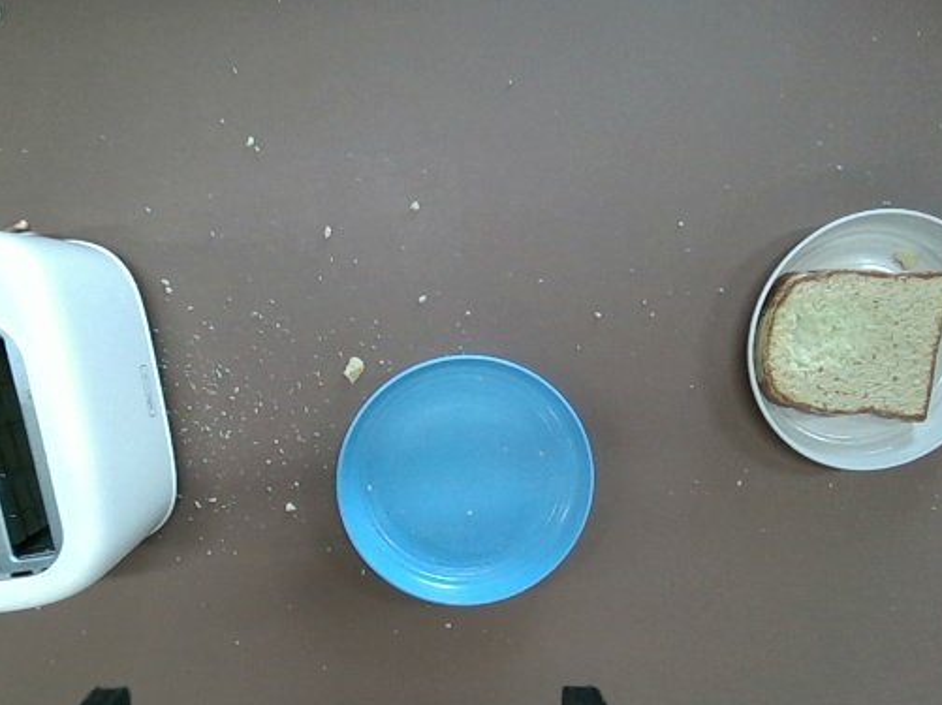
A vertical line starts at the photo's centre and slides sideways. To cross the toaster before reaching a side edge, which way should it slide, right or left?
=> left
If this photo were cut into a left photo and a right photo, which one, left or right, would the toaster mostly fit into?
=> left
